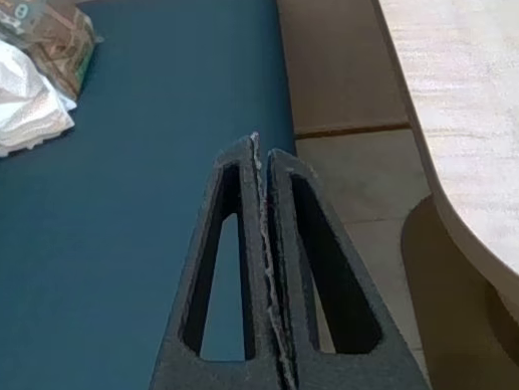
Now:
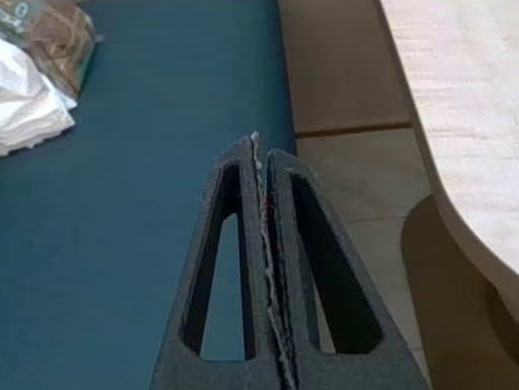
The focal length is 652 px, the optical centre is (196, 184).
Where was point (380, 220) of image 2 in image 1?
[380, 221]
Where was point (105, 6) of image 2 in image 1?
[105, 7]
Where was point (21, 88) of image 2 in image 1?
[21, 90]
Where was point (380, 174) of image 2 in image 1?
[380, 175]
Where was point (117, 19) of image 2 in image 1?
[118, 20]
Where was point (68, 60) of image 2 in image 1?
[68, 61]
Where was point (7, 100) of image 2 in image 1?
[7, 101]
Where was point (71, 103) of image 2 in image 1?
[71, 104]
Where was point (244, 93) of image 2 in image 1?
[243, 94]
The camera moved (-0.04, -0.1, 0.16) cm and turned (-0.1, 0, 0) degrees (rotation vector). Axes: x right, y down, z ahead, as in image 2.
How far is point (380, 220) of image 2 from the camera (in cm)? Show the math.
Match in image 1: (380, 221)
Lens distortion: small
Corrected for the turn = (380, 221) rotated by (0.1, 0, 0) degrees = (380, 220)
Parallax in x = 380 - 380 = 0 px, too small to triangulate
Estimated depth: about 146.6 cm
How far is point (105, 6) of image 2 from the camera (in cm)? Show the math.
Match in image 1: (105, 7)
Lens distortion: small
Corrected for the turn = (105, 7) rotated by (0.1, 0, 0) degrees = (105, 6)
Parallax in x = 105 - 105 = 0 px, too small to triangulate
Estimated depth: about 141.3 cm
